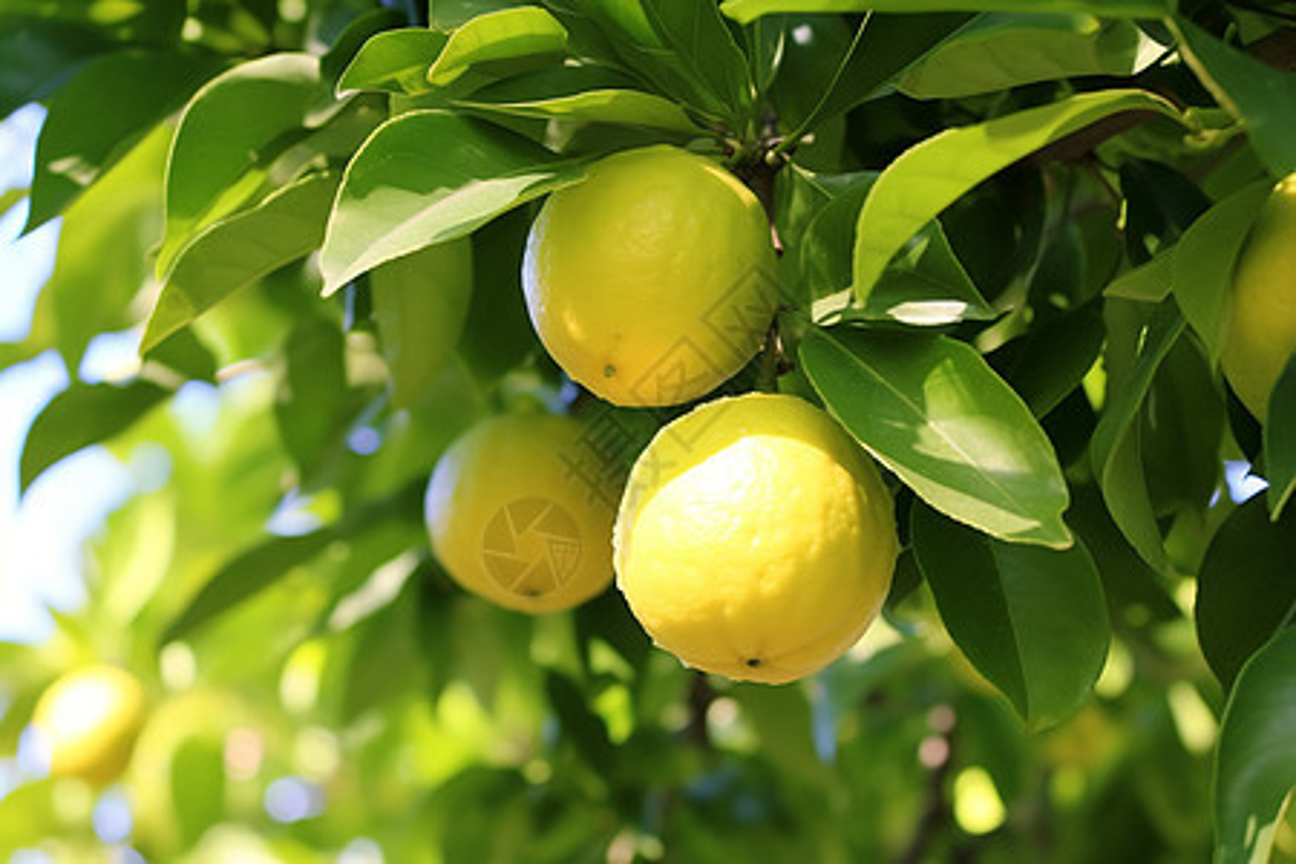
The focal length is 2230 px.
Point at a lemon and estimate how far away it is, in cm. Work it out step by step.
Pixel: (756, 540)
Opposite edges: (735, 398), (776, 681)
Apparent span = √((776 − 735)² + (681 − 398)²) = 286 px
Physical span ≈ 7.4 cm
Depth = focal length × physical span / apparent span = 2230 × 7.4 / 286 = 57.7 cm
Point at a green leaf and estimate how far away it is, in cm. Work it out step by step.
Pixel: (969, 168)
Opposite edges: (856, 234), (1139, 90)
Apparent span = √((1139 − 856)² + (234 − 90)²) = 318 px
Physical span ≈ 7.6 cm
Depth = focal length × physical span / apparent span = 2230 × 7.6 / 318 = 53.3 cm
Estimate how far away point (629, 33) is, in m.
0.62
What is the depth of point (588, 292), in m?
0.59
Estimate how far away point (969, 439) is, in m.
0.55
